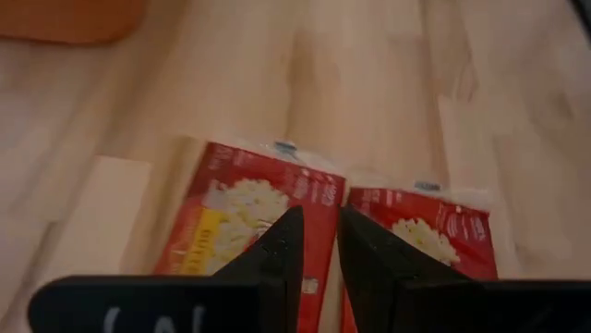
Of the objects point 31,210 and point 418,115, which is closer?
point 31,210

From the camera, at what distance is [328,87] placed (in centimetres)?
25.9

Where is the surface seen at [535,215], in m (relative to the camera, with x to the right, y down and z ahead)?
(0.184, 0.036, 0.229)

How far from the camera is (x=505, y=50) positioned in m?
0.321

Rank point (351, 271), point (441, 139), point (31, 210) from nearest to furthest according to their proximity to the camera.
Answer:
point (351, 271) < point (31, 210) < point (441, 139)

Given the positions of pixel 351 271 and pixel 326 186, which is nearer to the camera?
pixel 351 271

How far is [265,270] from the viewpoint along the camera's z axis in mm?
61

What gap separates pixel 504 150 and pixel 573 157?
2.59 inches

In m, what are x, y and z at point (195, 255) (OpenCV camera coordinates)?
(-0.062, 0.053, 0.182)

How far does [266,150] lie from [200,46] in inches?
4.68

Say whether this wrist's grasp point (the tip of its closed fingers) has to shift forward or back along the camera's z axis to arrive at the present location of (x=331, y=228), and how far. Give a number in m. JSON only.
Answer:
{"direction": "forward", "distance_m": 0.089}

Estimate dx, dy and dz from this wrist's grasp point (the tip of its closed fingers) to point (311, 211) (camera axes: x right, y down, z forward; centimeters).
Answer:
(-0.1, 0.9, 9.3)

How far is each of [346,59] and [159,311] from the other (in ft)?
0.913

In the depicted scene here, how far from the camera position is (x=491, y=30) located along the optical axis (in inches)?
13.16

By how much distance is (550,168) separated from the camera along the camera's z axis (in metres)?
0.252

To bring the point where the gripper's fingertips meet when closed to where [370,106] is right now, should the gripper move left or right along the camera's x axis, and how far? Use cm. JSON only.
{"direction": "right", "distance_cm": 5.3}

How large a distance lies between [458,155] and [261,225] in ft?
0.561

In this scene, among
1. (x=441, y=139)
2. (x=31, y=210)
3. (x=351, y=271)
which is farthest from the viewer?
(x=441, y=139)

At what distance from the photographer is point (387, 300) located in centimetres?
6.4

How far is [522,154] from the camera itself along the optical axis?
0.255 m

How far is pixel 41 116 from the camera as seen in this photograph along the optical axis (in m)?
0.212

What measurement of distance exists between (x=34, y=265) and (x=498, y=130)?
1.158ft

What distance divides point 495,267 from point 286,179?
0.155 m

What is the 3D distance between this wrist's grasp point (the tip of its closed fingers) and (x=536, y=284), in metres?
0.077

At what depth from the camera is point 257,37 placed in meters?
0.276

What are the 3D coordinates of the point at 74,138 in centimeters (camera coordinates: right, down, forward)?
(-15.6, -2.1, 20.7)
